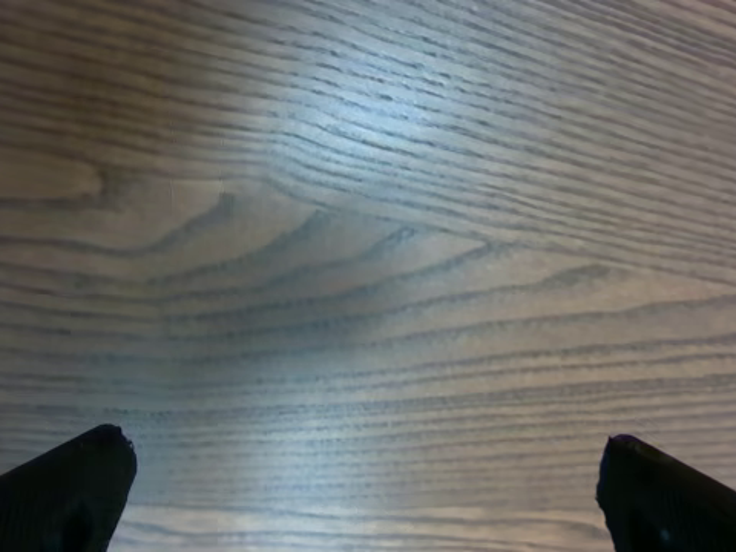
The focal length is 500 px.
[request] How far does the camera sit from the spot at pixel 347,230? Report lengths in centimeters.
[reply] 17.1 centimeters.
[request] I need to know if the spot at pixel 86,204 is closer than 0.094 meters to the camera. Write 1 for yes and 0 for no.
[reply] 0
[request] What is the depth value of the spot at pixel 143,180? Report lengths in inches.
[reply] 6.0 inches.
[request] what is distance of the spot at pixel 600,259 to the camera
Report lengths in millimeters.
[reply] 198 millimeters.
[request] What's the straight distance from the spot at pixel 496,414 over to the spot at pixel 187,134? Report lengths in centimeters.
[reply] 16.0 centimeters.
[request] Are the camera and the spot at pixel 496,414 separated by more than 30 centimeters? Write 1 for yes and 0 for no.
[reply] 0
